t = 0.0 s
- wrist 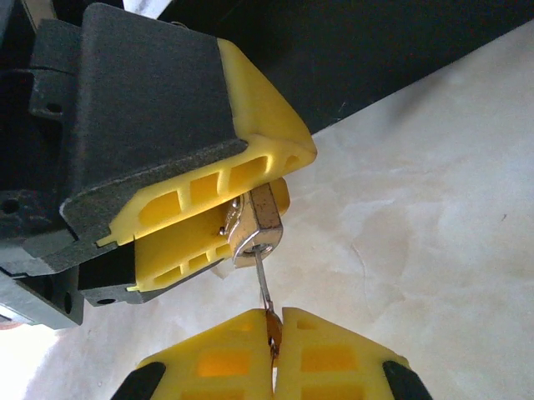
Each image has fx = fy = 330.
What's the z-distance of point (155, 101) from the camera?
It's about 70 millimetres away.
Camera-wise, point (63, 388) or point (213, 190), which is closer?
Point (213, 190), I think.
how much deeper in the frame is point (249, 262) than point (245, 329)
Point (249, 262) is 27 millimetres farther back.
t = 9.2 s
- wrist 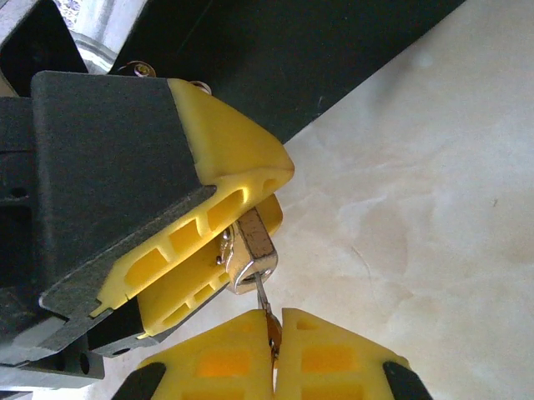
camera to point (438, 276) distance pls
The depth is 101 millimetres.
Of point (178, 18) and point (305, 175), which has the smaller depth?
It's point (178, 18).
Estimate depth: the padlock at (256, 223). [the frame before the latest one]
90 millimetres or so.
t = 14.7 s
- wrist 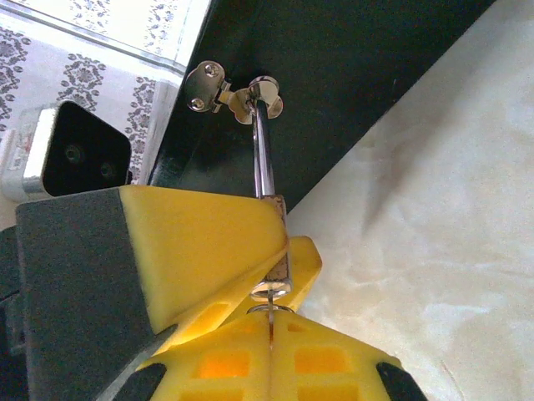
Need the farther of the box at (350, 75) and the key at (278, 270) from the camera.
The box is more distant.
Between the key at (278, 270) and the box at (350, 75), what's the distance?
Somewhere around 79 millimetres.
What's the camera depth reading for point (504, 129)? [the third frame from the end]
I'd say 102 millimetres.
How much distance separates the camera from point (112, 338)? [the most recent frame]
65 millimetres.
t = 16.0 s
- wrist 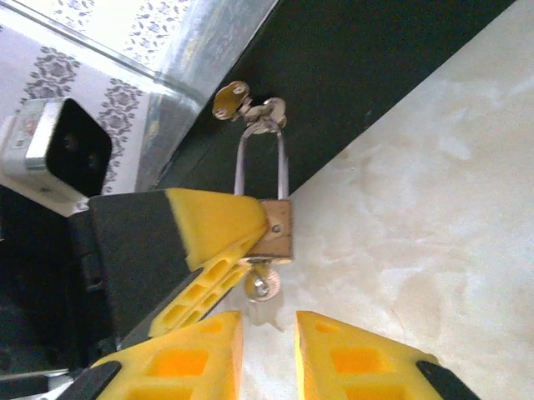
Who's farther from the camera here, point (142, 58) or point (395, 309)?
Point (142, 58) is farther.
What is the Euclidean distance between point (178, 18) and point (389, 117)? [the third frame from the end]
Approximately 81 millimetres.
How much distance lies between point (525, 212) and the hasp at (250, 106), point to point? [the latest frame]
Best guess: 119 millimetres.
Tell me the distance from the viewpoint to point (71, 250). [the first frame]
It's 67 millimetres away.
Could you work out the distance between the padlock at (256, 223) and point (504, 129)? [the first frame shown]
approx 84 millimetres
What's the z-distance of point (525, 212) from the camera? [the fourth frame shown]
Maybe 114 millimetres.
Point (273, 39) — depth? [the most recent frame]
134 millimetres.
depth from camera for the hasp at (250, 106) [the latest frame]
That's 158 millimetres.
